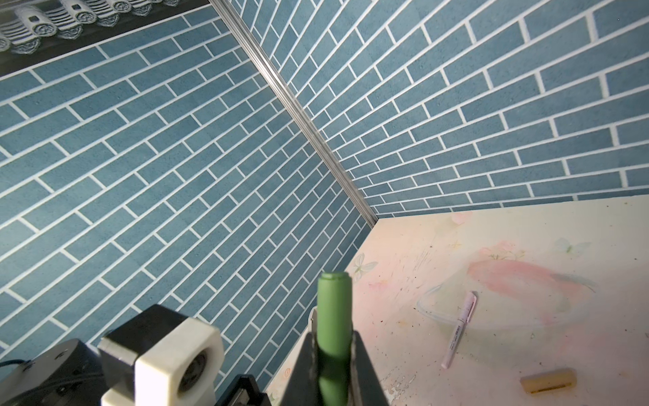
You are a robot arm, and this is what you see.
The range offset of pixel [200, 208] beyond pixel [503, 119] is 0.16 metres.
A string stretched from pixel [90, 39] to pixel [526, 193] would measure 1.01 metres.
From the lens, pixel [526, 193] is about 0.50 metres away.
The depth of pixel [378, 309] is 0.56 metres.
